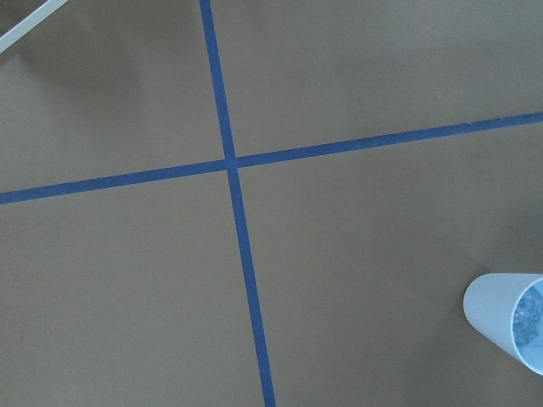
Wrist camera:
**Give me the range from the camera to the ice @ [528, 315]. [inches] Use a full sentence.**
By my estimate, the ice @ [528, 315] is 13.7 inches from the camera.

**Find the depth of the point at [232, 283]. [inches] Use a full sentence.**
The point at [232, 283] lies at roughly 14.2 inches from the camera.

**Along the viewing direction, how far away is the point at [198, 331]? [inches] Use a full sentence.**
The estimated depth of the point at [198, 331] from the camera is 14.0 inches.

